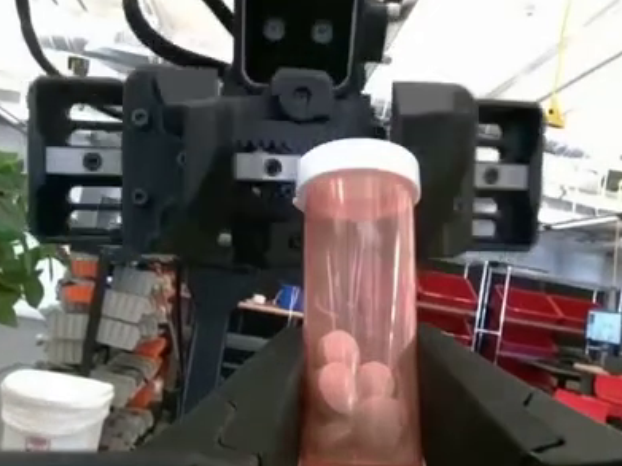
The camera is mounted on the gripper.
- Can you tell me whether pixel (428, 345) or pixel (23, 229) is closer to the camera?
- pixel (428, 345)
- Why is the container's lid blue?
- It isn't blue; the lid is white.
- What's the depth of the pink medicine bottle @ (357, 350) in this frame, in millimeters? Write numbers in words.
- ninety-eight millimetres
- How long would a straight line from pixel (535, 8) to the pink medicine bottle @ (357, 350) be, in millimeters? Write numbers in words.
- three thousand seven hundred twelve millimetres
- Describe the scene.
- A black robotic gripper is holding a translucent pinkish container with a white lid and a few rounded items inside. Behind it is a bright indoor workspace with racks of red and grey bins. A white bucket and some green leaves are visible on the left.
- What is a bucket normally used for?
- It is used for holding or carrying liquids or loose materials.
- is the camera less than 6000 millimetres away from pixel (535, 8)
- yes
